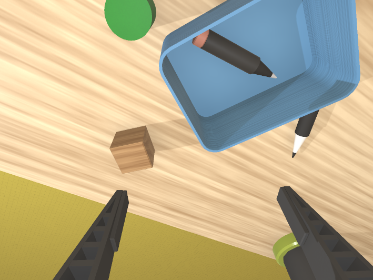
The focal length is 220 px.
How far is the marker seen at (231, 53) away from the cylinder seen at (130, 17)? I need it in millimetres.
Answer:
92
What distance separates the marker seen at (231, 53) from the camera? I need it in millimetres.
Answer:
203
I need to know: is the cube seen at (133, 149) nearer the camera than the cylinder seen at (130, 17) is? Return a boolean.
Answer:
False
